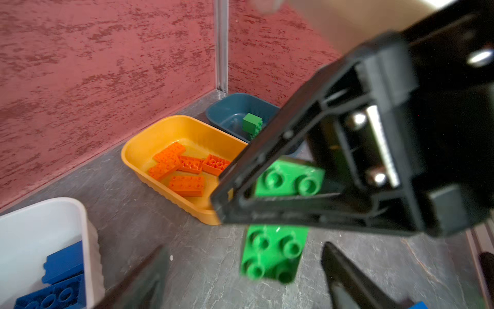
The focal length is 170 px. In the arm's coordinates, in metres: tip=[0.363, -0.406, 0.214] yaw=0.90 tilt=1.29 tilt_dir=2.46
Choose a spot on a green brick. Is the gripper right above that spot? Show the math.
Green brick: at (275, 243)
Spot straight below the gripper: (243, 254)
Gap right in the picture ≈ 0.016 m
Gap up in the picture ≈ 0.001 m
Picture right, in the arm's axes = (cos(yaw), sin(yaw)) = (cos(0.90), sin(0.90)) = (0.622, 0.783)
Picture up, in the arm's axes = (-sin(yaw), cos(yaw)) = (-0.783, 0.622)
Move = gap right × picture right + gap up × picture up = 0.016 × (0.622, 0.783) + 0.001 × (-0.783, 0.622) = (0.009, 0.013) m
New position = tip + move = (0.363, -0.406) + (0.009, 0.013) = (0.372, -0.393) m
Length of the move = √(0.009² + 0.013²) = 0.016 m
Lined up (within 0.02 m)? 0.016 < 0.02, so yes
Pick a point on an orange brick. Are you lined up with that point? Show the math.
Orange brick: at (187, 186)
Spot straight below the gripper: (243, 254)
Gap right in the picture ≈ -0.093 m
Gap up in the picture ≈ 0.167 m
Picture right, in the arm's axes = (cos(yaw), sin(yaw)) = (cos(0.90), sin(0.90)) = (0.622, 0.783)
Picture up, in the arm's axes = (-sin(yaw), cos(yaw)) = (-0.783, 0.622)
Move = gap right × picture right + gap up × picture up = -0.093 × (0.622, 0.783) + 0.167 × (-0.783, 0.622) = (-0.189, 0.031) m
New position = tip + move = (0.363, -0.406) + (-0.189, 0.031) = (0.174, -0.375) m
Length of the move = √((-0.189)² + 0.031²) = 0.192 m
Lined up (within 0.02 m)? 0.192 ≥ 0.02, so no
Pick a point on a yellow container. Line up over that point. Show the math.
Yellow container: at (203, 139)
Spot straight below the gripper: (243, 254)
Gap right in the picture ≈ -0.085 m
Gap up in the picture ≈ 0.290 m
Picture right, in the arm's axes = (cos(yaw), sin(yaw)) = (cos(0.90), sin(0.90)) = (0.622, 0.783)
Picture up, in the arm's axes = (-sin(yaw), cos(yaw)) = (-0.783, 0.622)
Move = gap right × picture right + gap up × picture up = -0.085 × (0.622, 0.783) + 0.290 × (-0.783, 0.622) = (-0.280, 0.114) m
New position = tip + move = (0.363, -0.406) + (-0.280, 0.114) = (0.083, -0.292) m
Length of the move = √((-0.280)² + 0.114²) = 0.302 m
Lined up before the move (within 0.02 m)? 0.302 ≥ 0.02, so no
